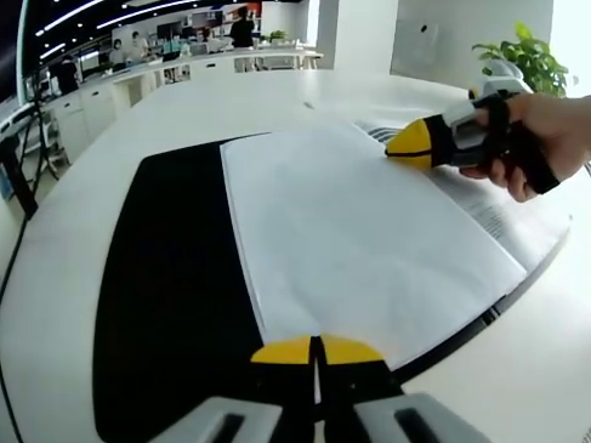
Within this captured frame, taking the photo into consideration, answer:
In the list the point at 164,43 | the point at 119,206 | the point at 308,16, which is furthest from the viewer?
the point at 308,16

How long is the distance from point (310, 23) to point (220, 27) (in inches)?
102.89

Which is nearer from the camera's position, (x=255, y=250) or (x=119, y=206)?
(x=255, y=250)

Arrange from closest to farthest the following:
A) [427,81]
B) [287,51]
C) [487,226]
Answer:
[487,226] → [427,81] → [287,51]

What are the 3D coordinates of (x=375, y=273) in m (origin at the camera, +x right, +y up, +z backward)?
(0.050, -0.033, -0.152)

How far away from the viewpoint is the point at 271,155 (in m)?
0.28

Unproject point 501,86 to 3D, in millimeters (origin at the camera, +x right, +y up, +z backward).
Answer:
(195, 131, -160)

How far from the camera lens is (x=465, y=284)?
138mm

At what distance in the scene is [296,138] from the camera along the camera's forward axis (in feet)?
1.01

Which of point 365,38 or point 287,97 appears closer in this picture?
point 287,97

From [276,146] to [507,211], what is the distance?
10.54 inches

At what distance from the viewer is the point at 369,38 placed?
2257 mm

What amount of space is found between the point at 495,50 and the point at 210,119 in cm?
91.6

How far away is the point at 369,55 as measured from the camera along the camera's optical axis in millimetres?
2411

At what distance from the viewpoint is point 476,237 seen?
16.6cm

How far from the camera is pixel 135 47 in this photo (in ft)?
11.48

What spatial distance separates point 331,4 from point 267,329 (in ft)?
10.21

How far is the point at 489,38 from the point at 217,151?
299.4 cm

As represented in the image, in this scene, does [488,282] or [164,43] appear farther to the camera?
[164,43]

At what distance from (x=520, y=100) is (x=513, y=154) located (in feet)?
0.18

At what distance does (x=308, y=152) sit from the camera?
27.7 cm

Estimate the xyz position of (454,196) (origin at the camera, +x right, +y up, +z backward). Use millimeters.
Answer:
(148, 24, -206)

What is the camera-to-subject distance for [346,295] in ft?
0.47
